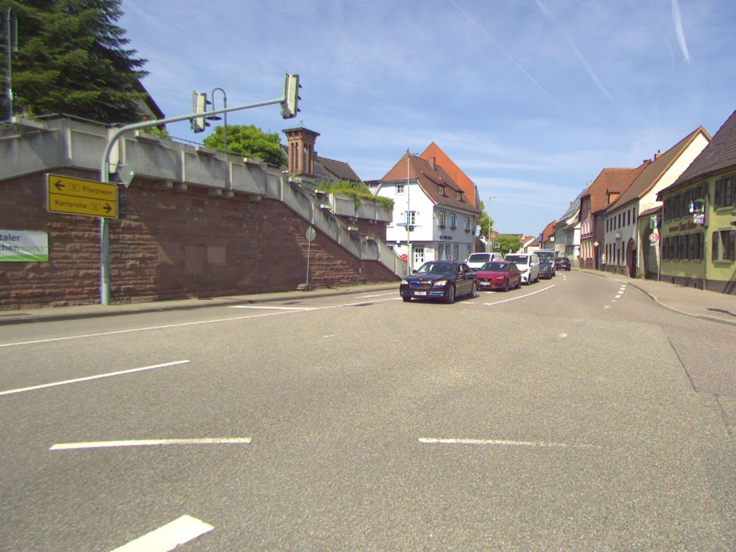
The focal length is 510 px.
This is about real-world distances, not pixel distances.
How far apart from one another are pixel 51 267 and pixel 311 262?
12227 mm

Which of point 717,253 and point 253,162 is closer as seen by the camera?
point 253,162

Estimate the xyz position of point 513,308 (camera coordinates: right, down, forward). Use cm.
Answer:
(442, 97, 1515)

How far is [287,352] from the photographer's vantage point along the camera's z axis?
7.92m

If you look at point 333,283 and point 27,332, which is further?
point 333,283

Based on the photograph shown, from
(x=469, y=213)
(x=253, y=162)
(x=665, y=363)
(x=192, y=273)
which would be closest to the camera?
(x=665, y=363)

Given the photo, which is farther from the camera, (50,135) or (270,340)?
(50,135)

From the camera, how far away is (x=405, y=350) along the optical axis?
8180mm

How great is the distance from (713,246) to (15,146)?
1142 inches

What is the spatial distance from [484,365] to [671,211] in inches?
1209

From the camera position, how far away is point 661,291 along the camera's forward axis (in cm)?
2230

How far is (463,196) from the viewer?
50.4 meters

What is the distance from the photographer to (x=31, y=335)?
920 centimetres

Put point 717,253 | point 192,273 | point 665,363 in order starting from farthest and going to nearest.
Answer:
1. point 717,253
2. point 192,273
3. point 665,363

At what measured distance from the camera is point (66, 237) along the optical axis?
15197mm

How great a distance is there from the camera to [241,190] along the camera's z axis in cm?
2129

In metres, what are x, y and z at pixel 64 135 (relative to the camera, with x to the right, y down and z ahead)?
(-8.68, -3.86, 15.11)

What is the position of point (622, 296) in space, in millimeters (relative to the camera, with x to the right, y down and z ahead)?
(10774, 821, 20851)

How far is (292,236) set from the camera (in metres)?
24.2

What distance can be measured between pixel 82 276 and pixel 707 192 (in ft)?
98.1

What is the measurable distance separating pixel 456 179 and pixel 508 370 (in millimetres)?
54232

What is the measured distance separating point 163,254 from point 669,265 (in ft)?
98.7

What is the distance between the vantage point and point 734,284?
23.0m
